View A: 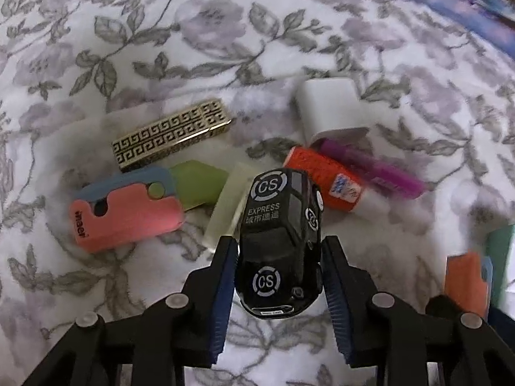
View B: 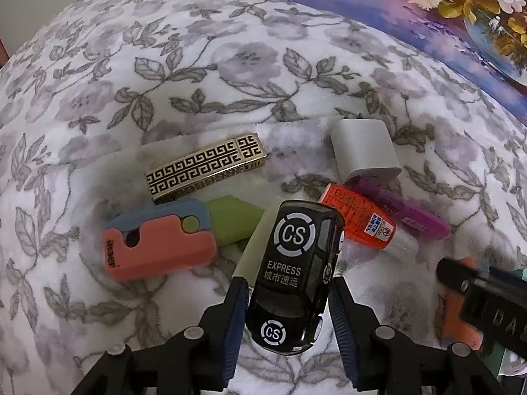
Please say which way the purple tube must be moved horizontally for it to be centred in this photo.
left

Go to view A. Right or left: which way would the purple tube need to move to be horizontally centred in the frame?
left

